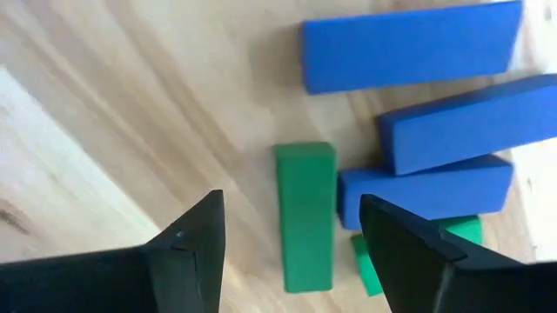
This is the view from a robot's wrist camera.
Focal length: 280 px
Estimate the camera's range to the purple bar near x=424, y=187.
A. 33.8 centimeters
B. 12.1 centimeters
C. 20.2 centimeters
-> B
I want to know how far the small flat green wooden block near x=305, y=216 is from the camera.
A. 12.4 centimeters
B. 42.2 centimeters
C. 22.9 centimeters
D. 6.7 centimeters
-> A
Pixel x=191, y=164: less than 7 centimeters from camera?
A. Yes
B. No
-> B
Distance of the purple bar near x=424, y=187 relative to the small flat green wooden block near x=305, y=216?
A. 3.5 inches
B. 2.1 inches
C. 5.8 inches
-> B
